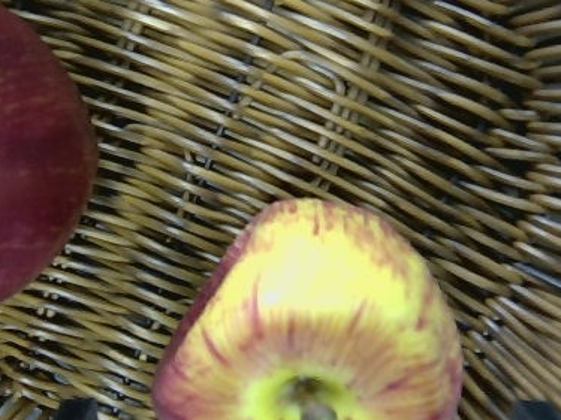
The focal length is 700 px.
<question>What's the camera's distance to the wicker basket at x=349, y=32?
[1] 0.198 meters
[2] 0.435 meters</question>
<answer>[1]</answer>
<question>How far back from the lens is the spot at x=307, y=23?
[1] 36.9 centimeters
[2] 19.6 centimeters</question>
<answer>[2]</answer>
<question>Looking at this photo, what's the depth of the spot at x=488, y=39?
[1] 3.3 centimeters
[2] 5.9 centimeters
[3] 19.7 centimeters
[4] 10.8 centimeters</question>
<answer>[3]</answer>
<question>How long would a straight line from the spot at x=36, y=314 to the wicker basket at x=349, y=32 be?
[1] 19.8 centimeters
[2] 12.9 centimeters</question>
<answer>[2]</answer>
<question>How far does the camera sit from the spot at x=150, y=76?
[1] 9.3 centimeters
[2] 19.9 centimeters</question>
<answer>[2]</answer>
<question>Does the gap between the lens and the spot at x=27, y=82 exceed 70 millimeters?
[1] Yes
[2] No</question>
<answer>[1]</answer>
